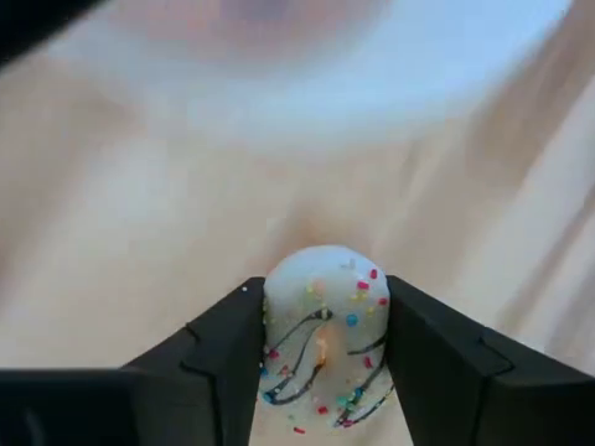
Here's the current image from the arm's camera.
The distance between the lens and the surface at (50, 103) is 17.1 centimeters.
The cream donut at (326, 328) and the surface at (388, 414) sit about 13.1 centimeters from each other.
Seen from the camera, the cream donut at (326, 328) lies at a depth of 9.3 centimeters.
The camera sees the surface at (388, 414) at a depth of 19.8 centimeters.
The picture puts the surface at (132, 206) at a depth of 17.7 centimeters.
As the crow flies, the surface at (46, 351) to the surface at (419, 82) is 21.1 centimeters.
